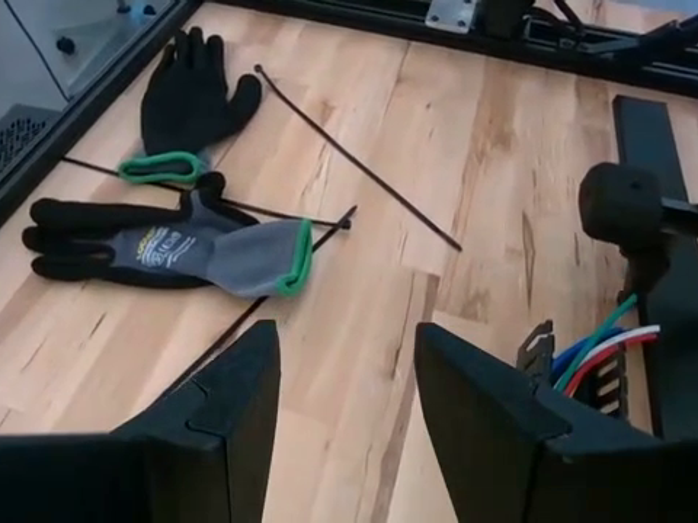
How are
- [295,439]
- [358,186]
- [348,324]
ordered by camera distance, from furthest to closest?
[358,186], [348,324], [295,439]

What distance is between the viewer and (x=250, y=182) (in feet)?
1.391

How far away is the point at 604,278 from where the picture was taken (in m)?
0.396

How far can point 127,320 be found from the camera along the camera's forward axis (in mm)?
336

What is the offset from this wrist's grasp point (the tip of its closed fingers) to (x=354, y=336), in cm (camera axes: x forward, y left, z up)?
(23.7, -0.2, -3.5)

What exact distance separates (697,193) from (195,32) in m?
0.531

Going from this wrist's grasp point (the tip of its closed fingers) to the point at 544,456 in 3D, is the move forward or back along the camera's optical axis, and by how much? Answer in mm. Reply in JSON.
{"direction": "back", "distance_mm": 49}

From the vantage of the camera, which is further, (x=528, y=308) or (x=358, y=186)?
(x=358, y=186)

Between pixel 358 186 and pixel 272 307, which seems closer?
pixel 272 307

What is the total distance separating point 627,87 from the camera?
21.66 inches

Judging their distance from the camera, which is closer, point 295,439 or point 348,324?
point 295,439

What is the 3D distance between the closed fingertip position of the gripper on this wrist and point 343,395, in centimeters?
22.3

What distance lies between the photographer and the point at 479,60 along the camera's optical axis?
1.834ft

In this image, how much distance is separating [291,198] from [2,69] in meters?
2.079

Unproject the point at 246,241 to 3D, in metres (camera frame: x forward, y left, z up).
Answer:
(0.365, 0.081, 0.015)

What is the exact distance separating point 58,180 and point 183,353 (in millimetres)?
217

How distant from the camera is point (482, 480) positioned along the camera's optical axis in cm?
7.7

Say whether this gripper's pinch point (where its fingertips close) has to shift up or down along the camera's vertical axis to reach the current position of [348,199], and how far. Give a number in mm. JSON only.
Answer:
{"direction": "up", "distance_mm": 75}

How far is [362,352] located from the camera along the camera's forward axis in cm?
34.1

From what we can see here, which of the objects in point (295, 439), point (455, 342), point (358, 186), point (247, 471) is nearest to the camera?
point (247, 471)

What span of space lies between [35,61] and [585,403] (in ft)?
7.563

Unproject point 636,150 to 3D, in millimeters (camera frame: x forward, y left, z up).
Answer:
(481, -279, 108)

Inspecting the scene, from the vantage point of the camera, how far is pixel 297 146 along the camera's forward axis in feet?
1.491

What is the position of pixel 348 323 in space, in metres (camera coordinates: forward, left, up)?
(0.353, 0.001, -0.046)

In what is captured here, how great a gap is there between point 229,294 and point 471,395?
30.0 cm

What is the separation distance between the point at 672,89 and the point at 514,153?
224mm

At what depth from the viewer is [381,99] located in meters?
0.504
